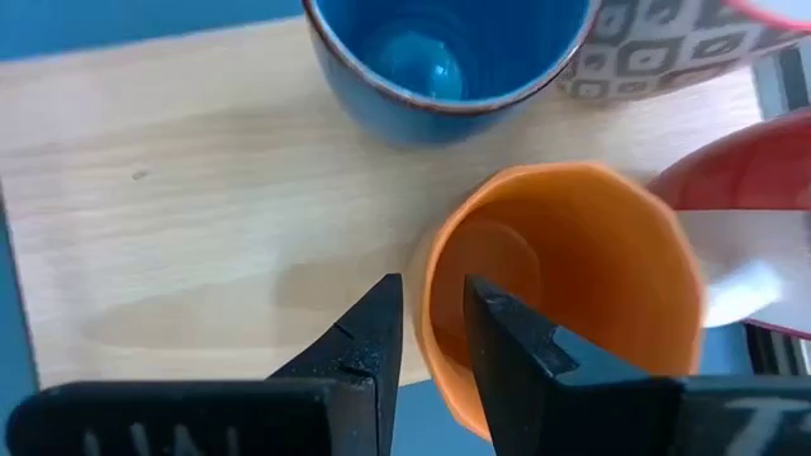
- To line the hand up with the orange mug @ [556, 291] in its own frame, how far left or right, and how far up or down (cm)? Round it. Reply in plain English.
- Go 6 cm right and 4 cm down.
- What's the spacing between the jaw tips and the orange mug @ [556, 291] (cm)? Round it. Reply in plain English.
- 11 cm.
